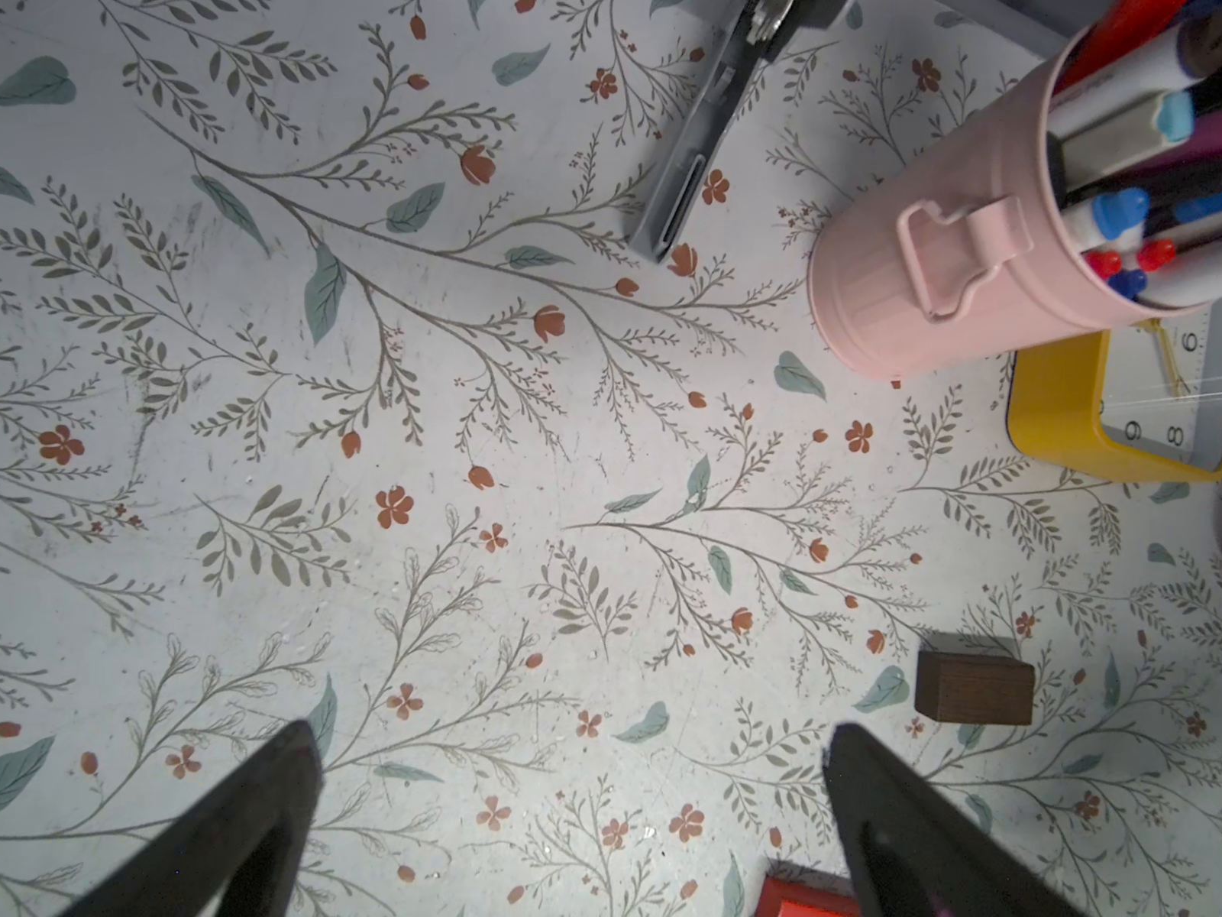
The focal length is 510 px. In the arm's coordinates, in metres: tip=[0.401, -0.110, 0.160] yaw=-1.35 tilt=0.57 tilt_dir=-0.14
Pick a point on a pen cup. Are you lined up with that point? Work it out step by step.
Pen cup: at (956, 263)
Spot straight below the gripper: (509, 599)
Error right in the image ≈ 0.154 m
Error up in the image ≈ 0.122 m
Image right, in the arm's axes = (cos(yaw), sin(yaw)) = (cos(-1.35), sin(-1.35)) = (0.219, -0.976)
Image up, in the arm's axes = (-sin(yaw), cos(yaw)) = (0.976, 0.219)
Move = error right * image right + error up * image up = 0.154 * (0.219, -0.976) + 0.122 * (0.976, 0.219) = (0.153, -0.124) m
New position = tip + move = (0.401, -0.110) + (0.153, -0.124) = (0.554, -0.234) m
Distance to move = sqrt(0.153^2 + (-0.124)^2) = 0.197 m
Lined up (within 0.02 m)? 0.197 >= 0.02, so no
